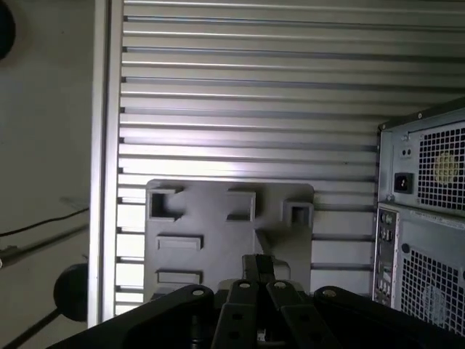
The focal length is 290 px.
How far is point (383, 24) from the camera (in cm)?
36.6
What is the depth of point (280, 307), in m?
0.101
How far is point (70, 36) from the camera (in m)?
1.154
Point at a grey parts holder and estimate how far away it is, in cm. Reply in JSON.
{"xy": [202, 225], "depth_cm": 37.1}
